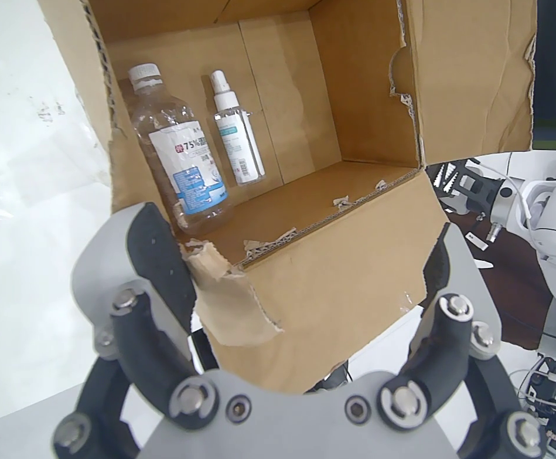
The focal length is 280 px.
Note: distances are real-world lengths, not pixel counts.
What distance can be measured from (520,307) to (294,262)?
2.246 feet

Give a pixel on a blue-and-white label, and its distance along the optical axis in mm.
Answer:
[185,164], 288 mm

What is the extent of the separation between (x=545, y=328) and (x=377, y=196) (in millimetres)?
605

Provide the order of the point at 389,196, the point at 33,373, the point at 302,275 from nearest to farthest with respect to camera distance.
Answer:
the point at 302,275
the point at 389,196
the point at 33,373

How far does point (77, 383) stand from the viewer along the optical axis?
0.366 metres

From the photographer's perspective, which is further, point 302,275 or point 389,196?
point 389,196

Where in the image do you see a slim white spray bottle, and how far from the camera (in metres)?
(235, 133), 0.332 metres

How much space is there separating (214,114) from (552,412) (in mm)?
5307

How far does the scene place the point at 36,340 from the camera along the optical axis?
33.5 centimetres

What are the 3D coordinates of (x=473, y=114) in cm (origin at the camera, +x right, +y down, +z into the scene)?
(22.0, -12.9, 28.6)

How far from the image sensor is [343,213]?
0.280 meters

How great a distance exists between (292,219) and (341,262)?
0.220 feet

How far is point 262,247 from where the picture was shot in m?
0.259

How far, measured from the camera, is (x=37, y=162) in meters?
0.293

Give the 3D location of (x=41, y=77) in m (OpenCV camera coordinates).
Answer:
(-0.238, -0.152, 0.274)

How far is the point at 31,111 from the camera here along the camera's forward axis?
27.9 cm

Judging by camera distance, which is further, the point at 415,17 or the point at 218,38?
the point at 218,38

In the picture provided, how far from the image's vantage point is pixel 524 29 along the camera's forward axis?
0.762 ft

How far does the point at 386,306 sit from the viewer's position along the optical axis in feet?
0.898
